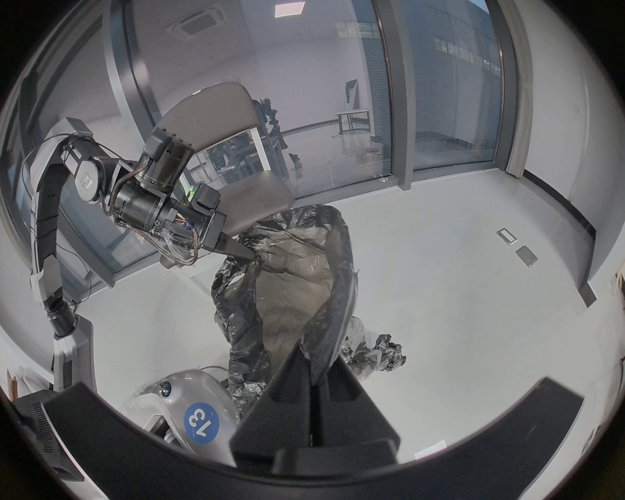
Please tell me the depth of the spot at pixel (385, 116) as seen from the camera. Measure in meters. 0.885
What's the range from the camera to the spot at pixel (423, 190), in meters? 1.069
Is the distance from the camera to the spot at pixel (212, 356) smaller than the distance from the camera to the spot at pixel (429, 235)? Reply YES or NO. YES.
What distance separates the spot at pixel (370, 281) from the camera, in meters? 0.679
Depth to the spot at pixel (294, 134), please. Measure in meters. 0.903
